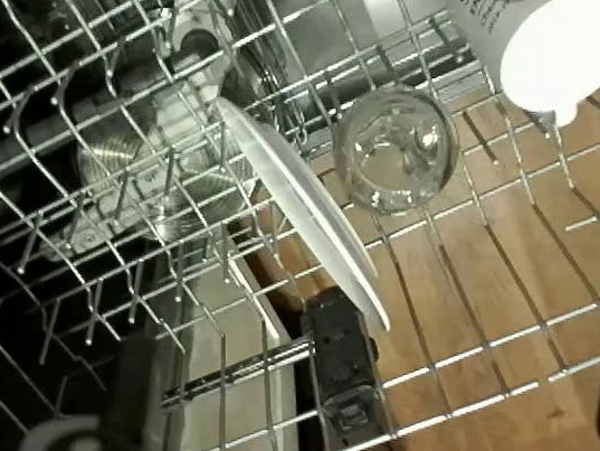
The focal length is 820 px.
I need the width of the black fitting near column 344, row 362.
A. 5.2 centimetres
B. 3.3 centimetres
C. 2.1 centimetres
A. 5.2 centimetres
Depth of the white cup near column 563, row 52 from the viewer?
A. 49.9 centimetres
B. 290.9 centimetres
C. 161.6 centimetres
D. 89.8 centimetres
A. 49.9 centimetres
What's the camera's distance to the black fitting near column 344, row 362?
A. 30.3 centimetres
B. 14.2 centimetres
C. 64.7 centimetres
C. 64.7 centimetres
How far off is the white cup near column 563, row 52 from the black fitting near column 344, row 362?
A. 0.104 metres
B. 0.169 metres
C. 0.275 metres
C. 0.275 metres
